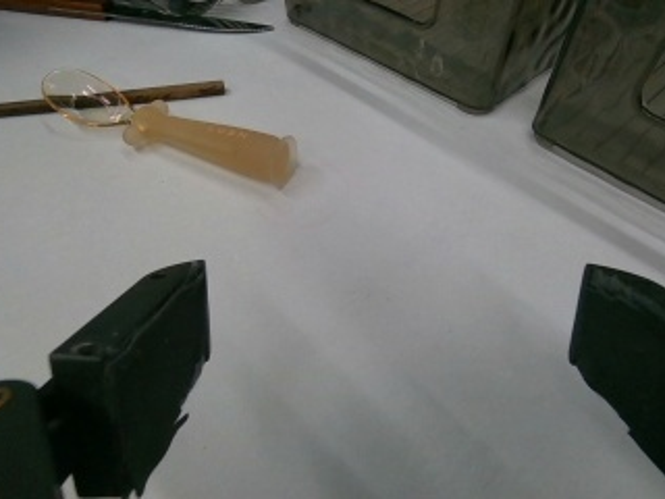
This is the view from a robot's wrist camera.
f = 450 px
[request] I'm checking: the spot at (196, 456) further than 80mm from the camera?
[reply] Yes.
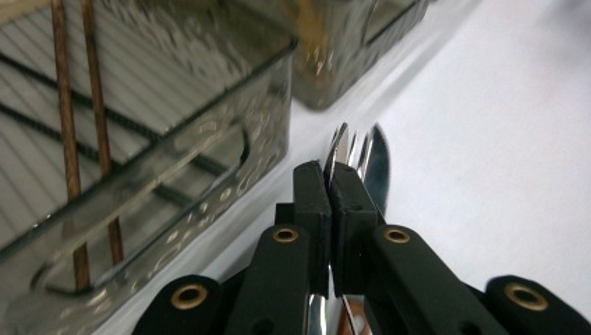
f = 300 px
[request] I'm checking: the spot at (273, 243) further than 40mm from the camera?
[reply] Yes.
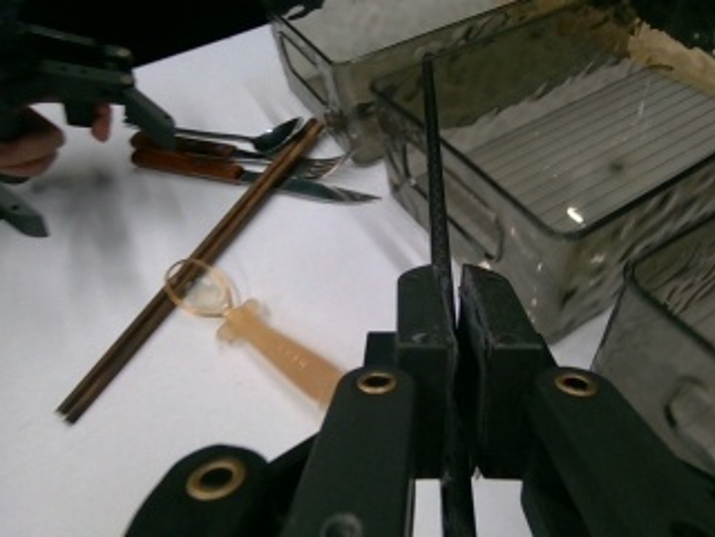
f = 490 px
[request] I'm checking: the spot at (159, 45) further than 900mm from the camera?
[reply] No.
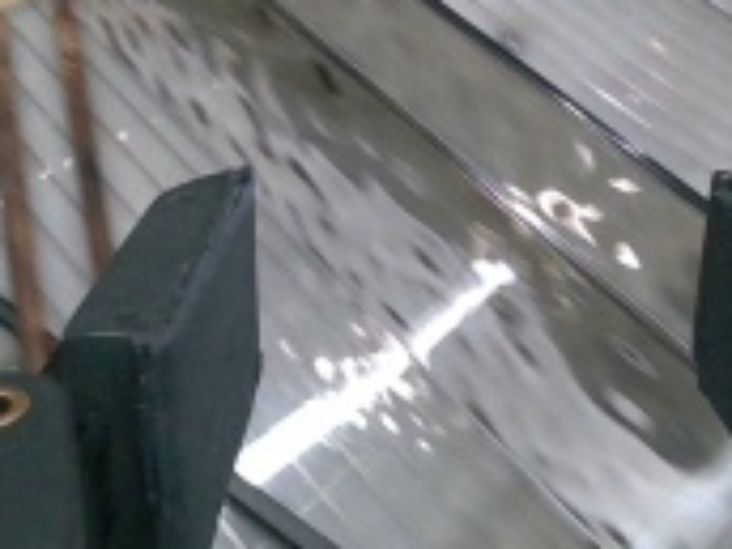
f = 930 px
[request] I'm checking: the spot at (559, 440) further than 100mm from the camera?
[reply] Yes.
